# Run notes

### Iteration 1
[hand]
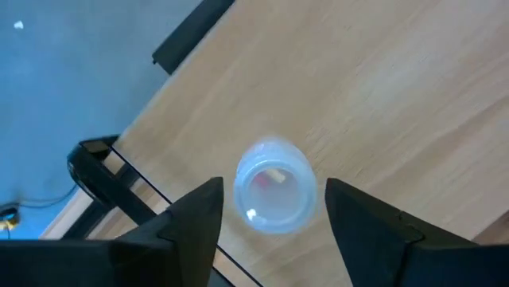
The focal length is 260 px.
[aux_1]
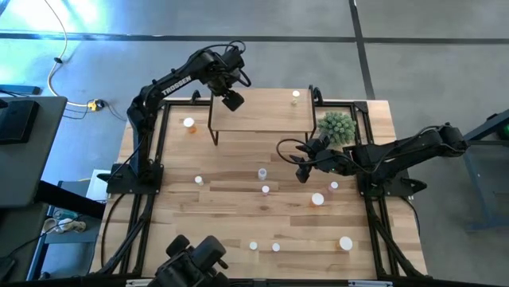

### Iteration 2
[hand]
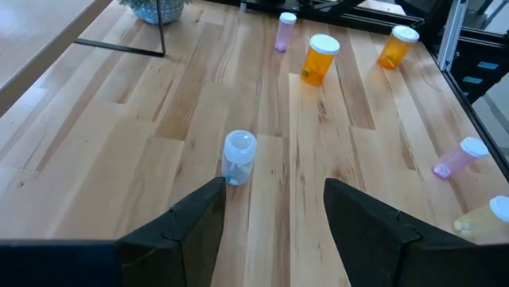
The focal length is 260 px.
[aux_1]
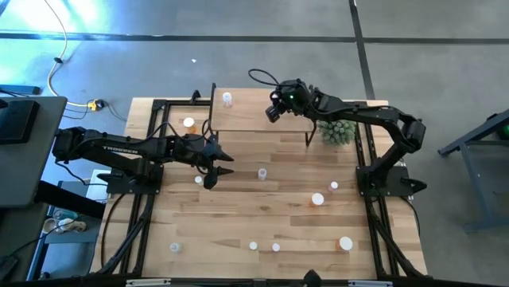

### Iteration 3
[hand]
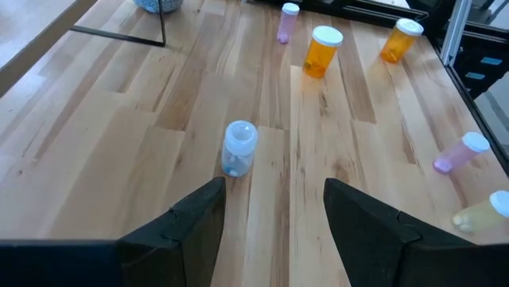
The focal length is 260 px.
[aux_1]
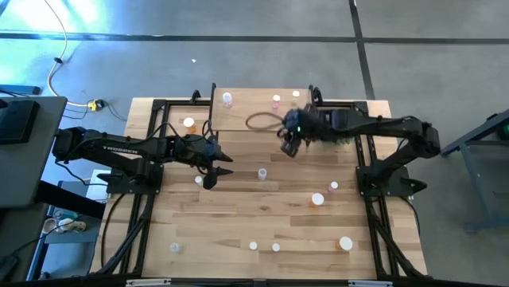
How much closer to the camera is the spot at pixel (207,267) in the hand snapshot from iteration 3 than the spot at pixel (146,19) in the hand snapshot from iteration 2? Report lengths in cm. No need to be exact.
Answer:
38 cm
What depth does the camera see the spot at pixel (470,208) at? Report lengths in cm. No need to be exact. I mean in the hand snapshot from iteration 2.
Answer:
33 cm
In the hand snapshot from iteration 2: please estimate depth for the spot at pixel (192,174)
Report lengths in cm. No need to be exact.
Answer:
30 cm
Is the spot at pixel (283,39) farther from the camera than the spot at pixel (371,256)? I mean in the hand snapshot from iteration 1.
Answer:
yes
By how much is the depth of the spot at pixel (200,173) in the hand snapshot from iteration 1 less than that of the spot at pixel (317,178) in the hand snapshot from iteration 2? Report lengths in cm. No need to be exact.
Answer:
17 cm
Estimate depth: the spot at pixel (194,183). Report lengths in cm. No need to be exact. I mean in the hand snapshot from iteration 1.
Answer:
16 cm
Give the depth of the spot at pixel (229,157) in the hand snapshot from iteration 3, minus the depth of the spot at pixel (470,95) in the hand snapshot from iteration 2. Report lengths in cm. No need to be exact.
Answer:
-41 cm
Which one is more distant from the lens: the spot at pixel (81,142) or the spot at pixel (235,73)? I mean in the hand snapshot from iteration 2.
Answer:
the spot at pixel (235,73)
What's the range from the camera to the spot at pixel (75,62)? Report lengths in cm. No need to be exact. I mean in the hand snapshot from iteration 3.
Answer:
36 cm
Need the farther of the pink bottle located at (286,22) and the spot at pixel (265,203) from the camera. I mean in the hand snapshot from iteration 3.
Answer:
the pink bottle located at (286,22)
